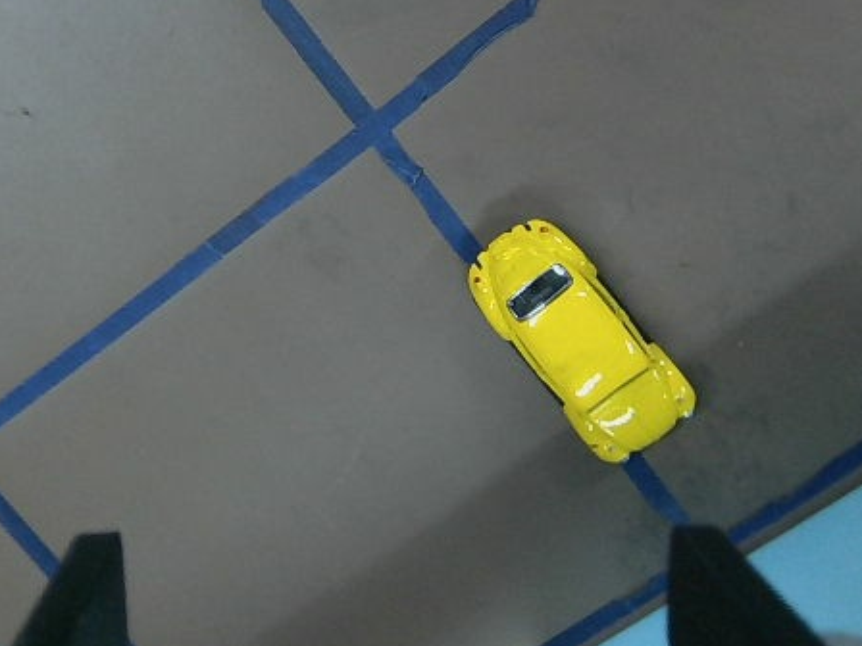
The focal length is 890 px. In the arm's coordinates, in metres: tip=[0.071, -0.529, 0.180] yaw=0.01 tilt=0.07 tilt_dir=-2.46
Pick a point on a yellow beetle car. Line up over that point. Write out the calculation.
Yellow beetle car: pixel (622, 393)
Spot straight below the gripper: (385, 310)
Offset right in the picture ≈ 0.087 m
Offset up in the picture ≈ -0.026 m
Picture right, in the arm's axes = (cos(yaw), sin(yaw)) = (cos(0.01), sin(0.01)) = (1.000, 0.010)
Picture up, in the arm's axes = (-sin(yaw), cos(yaw)) = (-0.010, 1.000)
Move = offset right × picture right + offset up × picture up = 0.087 × (1.000, 0.010) + (-0.026) × (-0.010, 1.000) = (0.087, -0.025) m
New position = tip + move = (0.071, -0.529) + (0.087, -0.025) = (0.158, -0.554) m
Length of the move = √(0.087² + (-0.025)²) = 0.091 m
Lined up before the move (within 0.02 m)? 0.091 ≥ 0.02, so no
